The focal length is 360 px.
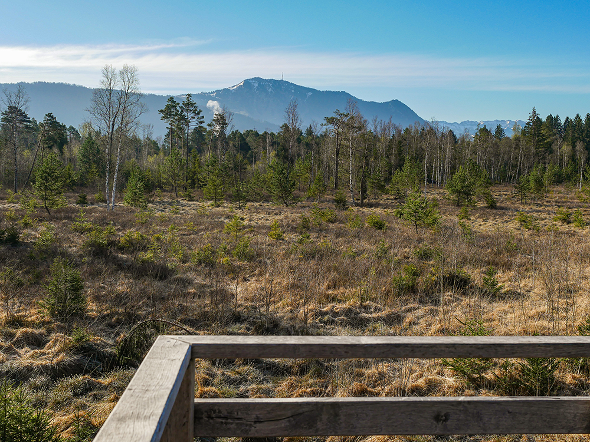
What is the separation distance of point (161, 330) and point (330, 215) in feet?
43.2

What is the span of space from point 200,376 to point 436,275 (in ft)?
18.4

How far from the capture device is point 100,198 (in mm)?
27516

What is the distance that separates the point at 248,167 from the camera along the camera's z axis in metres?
40.8

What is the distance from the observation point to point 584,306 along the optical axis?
6.05m

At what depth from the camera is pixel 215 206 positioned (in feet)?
86.2

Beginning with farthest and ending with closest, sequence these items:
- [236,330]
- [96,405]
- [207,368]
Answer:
1. [236,330]
2. [207,368]
3. [96,405]

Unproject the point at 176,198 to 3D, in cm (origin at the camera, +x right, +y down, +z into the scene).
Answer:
(-1062, -203, 3186)

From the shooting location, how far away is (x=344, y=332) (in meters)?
5.77

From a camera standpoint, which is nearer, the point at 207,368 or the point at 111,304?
the point at 207,368

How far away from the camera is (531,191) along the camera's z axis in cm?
3061

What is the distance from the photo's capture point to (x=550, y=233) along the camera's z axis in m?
14.3

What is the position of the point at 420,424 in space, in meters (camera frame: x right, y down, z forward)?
(0.59, 0.96, 1.69)

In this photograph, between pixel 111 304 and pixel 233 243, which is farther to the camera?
pixel 233 243

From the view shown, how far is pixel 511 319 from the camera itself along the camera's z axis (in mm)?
5805

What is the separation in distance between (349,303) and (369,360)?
1.99 metres

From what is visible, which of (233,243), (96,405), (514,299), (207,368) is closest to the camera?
(96,405)

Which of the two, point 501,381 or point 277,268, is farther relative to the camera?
point 277,268

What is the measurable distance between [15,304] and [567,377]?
805 cm

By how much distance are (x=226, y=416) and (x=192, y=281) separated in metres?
6.78

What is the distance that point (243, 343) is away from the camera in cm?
161

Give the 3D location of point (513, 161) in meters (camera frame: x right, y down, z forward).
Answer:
(35.24, -9.56, 57.50)

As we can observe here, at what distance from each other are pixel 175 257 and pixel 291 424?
8923 millimetres
